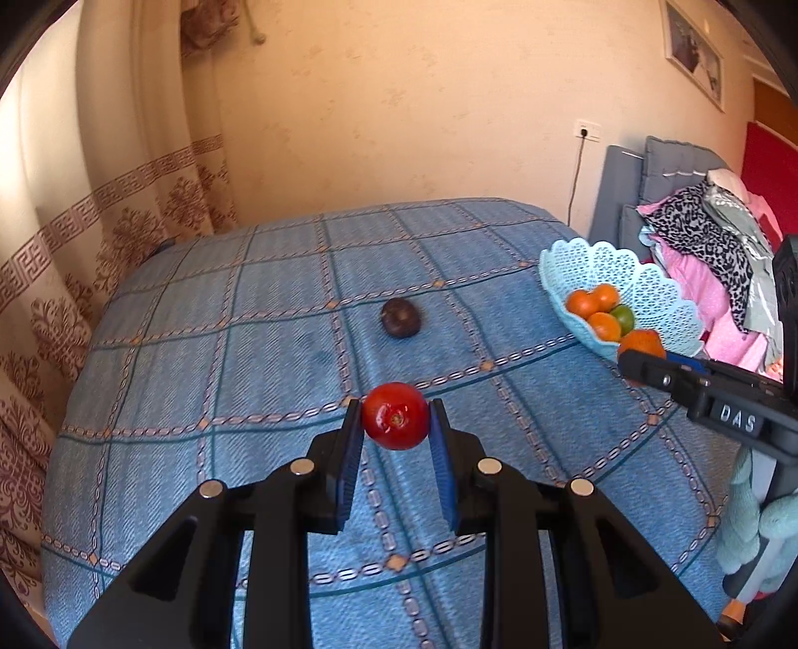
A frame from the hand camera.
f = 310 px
Would the dark purple fruit at [400, 318] make it through a 2.3 inches-wide passage?
A) Yes B) No
Answer: A
From the camera, how far is the small glossy red tomato?
A) 4.3 inches B) 6.7 inches
Answer: A
How far does the camera sit from the round orange fruit at [605, 325]?
A) 20.5 inches B) 9.9 inches
Answer: B
